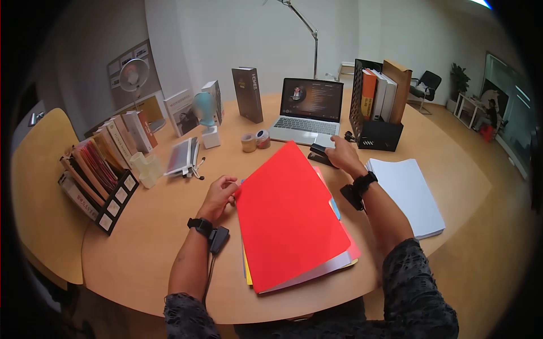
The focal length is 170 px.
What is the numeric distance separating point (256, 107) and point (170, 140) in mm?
495

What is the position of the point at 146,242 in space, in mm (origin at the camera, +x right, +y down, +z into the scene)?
(-386, 212, 377)

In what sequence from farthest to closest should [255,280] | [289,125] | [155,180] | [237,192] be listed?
[289,125] → [155,180] → [237,192] → [255,280]

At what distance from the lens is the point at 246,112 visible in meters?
0.85

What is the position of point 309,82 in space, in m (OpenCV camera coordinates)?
(0.162, -0.440, 0.775)

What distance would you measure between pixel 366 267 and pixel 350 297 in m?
0.08

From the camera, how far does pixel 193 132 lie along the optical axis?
2.663ft

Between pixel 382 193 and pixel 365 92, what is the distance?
441 mm

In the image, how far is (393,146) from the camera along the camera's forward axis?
586mm

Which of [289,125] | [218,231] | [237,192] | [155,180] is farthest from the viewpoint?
[289,125]

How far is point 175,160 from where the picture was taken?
57.9 centimetres

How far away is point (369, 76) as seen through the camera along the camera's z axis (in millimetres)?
511

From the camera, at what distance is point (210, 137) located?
26.59 inches

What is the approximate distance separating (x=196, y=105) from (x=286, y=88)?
450mm

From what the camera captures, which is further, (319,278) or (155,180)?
(155,180)

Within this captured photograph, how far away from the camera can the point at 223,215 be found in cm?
46.2

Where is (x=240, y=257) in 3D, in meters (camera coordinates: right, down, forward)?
(-0.085, 0.203, 0.368)

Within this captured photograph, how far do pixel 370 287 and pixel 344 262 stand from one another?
11.2 cm

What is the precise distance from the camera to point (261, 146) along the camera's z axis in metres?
0.66

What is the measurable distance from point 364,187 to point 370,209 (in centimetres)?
5.2

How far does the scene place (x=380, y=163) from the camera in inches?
19.94

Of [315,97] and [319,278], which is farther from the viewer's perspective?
[315,97]

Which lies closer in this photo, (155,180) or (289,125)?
(155,180)
